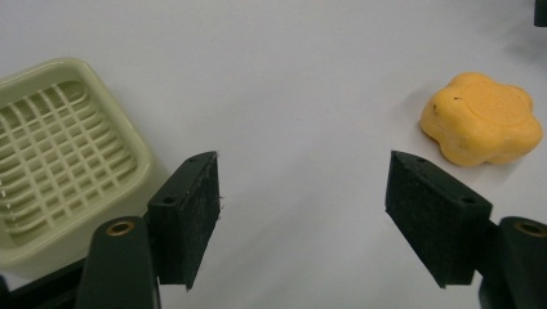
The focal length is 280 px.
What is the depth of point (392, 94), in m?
0.218
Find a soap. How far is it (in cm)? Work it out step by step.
Position in the image: (484, 119)
Opposite edges: (444, 155), (522, 89)
Size in pixels = √((522 − 444)² + (155 − 89)²) = 102 px
Physical size ≈ 6.3 cm
Distance = focal length × physical size ÷ size in pixels = 280 × 6.3 ÷ 102 = 17.3 cm
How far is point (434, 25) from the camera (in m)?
0.270
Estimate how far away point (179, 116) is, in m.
0.200
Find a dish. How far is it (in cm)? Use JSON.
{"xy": [66, 155], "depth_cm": 16.2}
